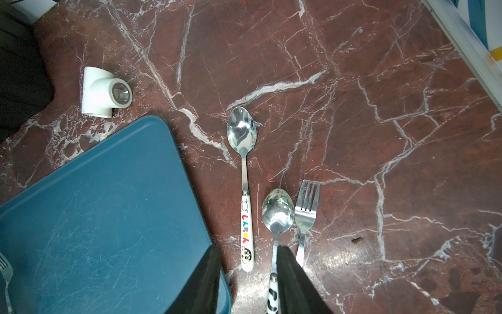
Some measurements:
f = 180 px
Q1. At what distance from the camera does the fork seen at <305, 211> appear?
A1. 20.5 centimetres

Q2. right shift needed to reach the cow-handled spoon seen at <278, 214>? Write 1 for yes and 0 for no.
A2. 1

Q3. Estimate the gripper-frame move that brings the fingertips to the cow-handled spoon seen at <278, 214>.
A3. right 3.2 centimetres / down 5.0 centimetres / forward 8.1 centimetres

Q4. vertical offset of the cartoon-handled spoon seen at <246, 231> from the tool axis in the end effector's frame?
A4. down 8.1 centimetres

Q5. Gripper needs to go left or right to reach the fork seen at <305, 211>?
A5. right

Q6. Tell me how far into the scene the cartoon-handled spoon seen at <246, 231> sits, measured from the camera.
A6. 20.9 centimetres

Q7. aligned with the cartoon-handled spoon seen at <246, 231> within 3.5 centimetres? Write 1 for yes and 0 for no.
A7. 0

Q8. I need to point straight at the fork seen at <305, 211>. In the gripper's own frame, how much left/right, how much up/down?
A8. right 6.7 centimetres / down 5.9 centimetres

